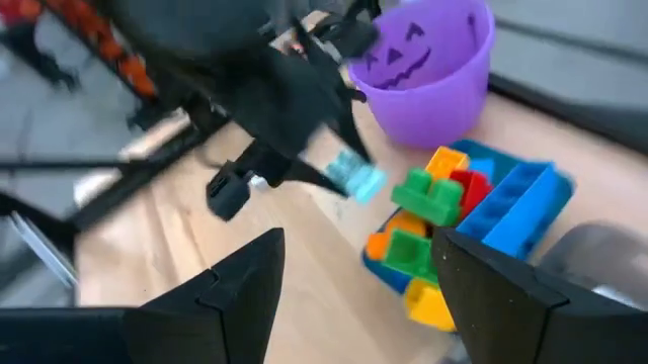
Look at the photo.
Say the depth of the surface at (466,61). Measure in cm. 46.6
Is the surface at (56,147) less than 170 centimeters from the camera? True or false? false
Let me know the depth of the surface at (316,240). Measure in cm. 44.4
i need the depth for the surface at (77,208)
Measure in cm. 68.6
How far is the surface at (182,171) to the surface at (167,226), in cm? 12.9
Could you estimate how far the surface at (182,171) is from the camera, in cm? 65.5
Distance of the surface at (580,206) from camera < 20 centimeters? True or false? false
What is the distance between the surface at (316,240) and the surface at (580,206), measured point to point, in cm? 30.5
